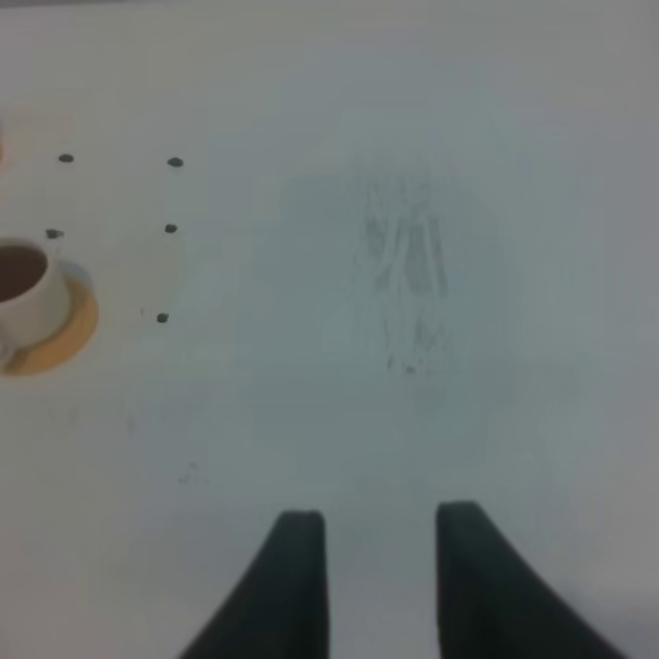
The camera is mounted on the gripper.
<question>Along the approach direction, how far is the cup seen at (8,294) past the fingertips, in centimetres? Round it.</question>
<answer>It's 32cm.</answer>
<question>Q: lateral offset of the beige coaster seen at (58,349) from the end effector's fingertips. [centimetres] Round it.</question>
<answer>Roughly 15cm left.</answer>
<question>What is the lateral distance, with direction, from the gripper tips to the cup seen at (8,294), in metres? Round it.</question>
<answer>Just about 0.18m left.</answer>
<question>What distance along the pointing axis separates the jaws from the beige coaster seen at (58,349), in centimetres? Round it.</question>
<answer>Still 31cm.</answer>
